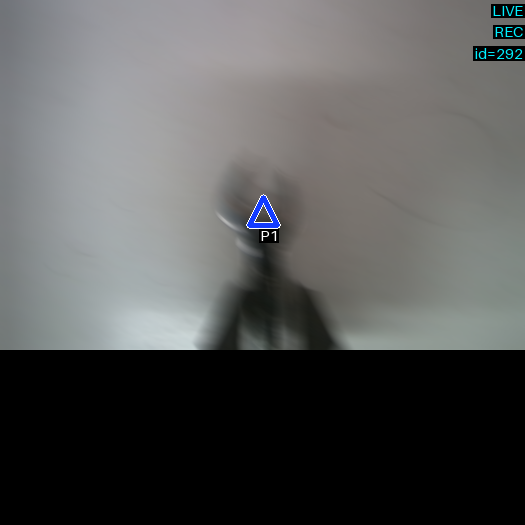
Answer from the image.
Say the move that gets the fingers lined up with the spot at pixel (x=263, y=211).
3 mm to the left, 33 mm up.
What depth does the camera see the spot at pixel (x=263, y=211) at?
Roughly 91 mm.
